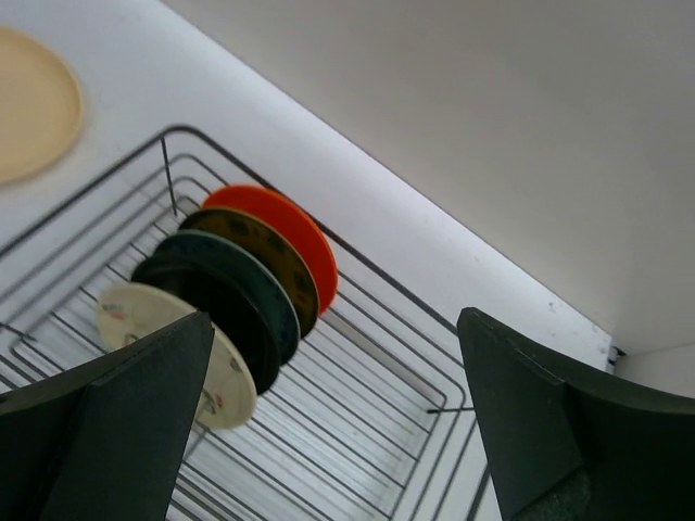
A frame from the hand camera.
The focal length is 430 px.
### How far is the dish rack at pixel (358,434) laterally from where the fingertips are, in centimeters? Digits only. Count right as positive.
+1.5

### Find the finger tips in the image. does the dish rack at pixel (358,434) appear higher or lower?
lower

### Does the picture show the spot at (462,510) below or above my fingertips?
below

